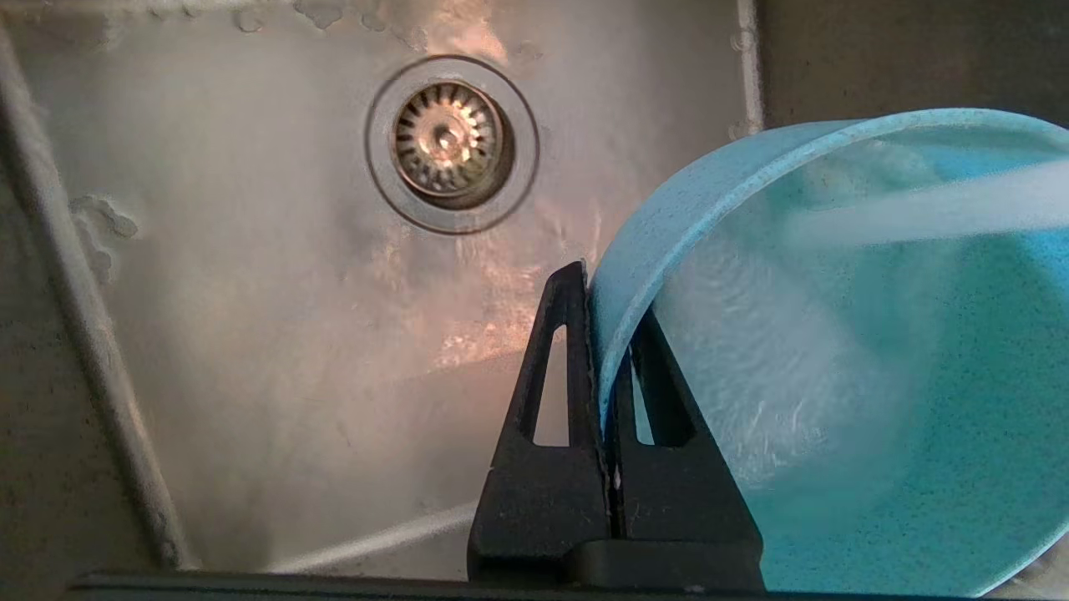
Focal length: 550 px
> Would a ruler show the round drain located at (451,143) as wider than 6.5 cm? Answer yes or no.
Yes
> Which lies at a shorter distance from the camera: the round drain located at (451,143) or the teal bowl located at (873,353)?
That would be the teal bowl.
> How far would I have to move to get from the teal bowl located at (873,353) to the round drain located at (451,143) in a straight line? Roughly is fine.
0.28 m or so.
